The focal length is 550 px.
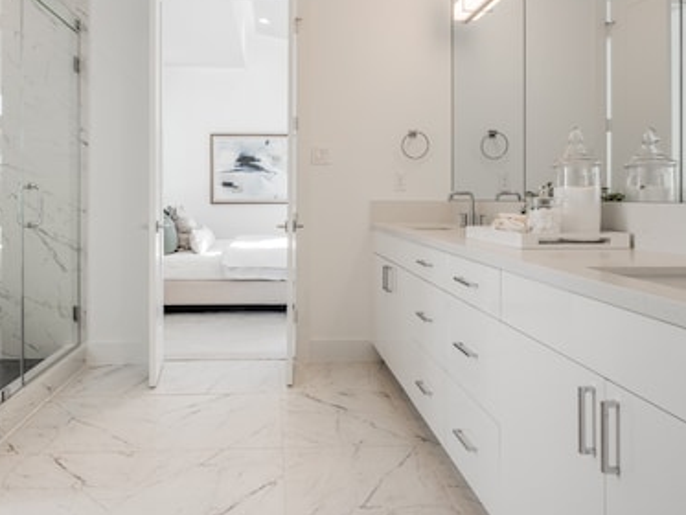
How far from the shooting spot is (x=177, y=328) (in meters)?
4.05

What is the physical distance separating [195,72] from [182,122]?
23.1 inches

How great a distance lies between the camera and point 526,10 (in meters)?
2.51

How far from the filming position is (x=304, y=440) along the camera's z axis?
2.32 meters

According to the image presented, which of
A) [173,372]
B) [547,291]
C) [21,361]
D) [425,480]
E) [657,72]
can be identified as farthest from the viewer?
[173,372]

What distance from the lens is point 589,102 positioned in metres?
2.11

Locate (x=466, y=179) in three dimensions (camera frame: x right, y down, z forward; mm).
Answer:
(693, -458, 3231)

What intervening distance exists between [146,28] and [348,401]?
2387 mm

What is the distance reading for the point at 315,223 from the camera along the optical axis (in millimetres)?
3327

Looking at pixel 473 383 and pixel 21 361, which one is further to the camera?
pixel 21 361

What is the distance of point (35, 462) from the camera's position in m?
2.04

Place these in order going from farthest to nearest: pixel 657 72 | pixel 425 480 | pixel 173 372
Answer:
pixel 173 372, pixel 425 480, pixel 657 72

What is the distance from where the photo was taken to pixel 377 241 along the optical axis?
321cm

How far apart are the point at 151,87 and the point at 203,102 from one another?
11.8ft

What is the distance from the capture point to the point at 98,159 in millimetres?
3115

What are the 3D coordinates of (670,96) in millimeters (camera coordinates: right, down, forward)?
(940, -473, 1669)

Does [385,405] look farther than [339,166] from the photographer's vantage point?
No

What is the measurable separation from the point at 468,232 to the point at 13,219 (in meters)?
2.17

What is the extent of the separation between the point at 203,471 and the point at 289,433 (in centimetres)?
45

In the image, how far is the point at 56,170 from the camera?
2916mm

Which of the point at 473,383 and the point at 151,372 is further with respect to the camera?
the point at 151,372

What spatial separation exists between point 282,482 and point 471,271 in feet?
3.20

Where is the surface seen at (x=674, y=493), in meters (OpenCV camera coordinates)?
(0.48, 0.34, 0.91)
